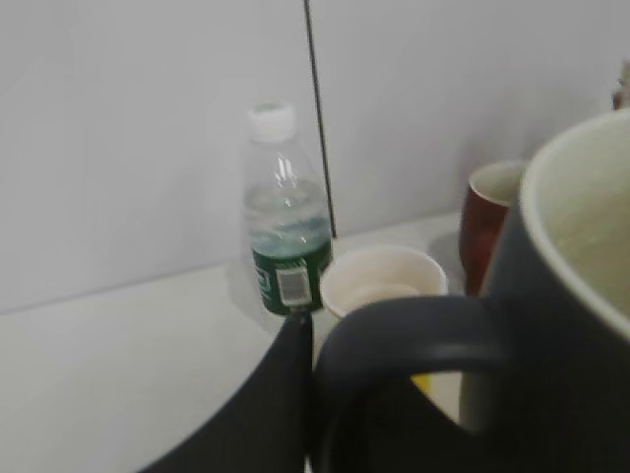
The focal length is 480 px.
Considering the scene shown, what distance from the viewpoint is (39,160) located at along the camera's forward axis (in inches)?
15.39

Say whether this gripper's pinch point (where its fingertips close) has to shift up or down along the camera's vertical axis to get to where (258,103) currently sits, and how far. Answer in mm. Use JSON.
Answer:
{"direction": "up", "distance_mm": 134}

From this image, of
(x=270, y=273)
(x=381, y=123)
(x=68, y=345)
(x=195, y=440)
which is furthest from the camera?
(x=381, y=123)

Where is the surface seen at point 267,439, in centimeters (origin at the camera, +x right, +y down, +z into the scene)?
(-0.7, 3.0, 6.8)

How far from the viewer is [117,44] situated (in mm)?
368

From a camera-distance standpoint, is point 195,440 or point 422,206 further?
point 422,206

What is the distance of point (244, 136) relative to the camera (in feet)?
1.379

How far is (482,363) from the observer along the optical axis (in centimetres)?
8.0

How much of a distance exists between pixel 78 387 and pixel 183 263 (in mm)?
144

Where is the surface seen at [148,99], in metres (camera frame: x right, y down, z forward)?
(-0.133, -0.097, 0.389)

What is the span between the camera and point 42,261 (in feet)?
1.398

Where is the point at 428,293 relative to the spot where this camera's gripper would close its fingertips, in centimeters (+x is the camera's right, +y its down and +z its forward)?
(6.3, 0.6, 15.9)

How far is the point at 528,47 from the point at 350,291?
29.8cm

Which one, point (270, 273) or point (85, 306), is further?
point (85, 306)

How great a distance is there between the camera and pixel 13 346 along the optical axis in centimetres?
39.5

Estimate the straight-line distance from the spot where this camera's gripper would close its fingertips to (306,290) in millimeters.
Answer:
216

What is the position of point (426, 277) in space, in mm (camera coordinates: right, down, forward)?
(65, 33, 283)

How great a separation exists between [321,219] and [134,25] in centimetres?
20.4

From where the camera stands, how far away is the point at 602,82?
18.68 inches

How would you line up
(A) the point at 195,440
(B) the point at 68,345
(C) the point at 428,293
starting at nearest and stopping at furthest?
(A) the point at 195,440 → (C) the point at 428,293 → (B) the point at 68,345

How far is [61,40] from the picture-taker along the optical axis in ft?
1.176

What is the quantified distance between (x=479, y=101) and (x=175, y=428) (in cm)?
37.2

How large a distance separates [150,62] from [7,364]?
25.8 centimetres

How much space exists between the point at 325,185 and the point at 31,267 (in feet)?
0.883

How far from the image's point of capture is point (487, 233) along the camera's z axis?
1.090ft

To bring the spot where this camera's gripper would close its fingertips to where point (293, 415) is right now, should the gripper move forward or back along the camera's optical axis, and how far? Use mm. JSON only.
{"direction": "back", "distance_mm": 45}

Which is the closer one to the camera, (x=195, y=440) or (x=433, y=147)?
(x=195, y=440)
